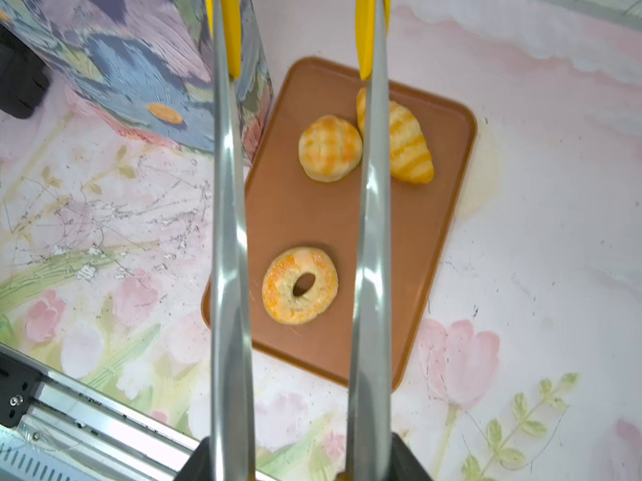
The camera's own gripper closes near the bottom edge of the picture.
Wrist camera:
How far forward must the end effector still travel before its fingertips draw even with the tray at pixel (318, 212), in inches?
Roughly 13.7 in.
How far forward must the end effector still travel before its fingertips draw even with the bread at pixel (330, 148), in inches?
Roughly 13.5 in.
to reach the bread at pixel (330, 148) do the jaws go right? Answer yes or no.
Yes.
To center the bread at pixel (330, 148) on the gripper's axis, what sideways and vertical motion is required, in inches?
Right 1.5 in, then up 1.8 in.
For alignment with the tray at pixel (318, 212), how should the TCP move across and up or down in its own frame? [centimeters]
Right 2.6 cm, then down 3.3 cm.
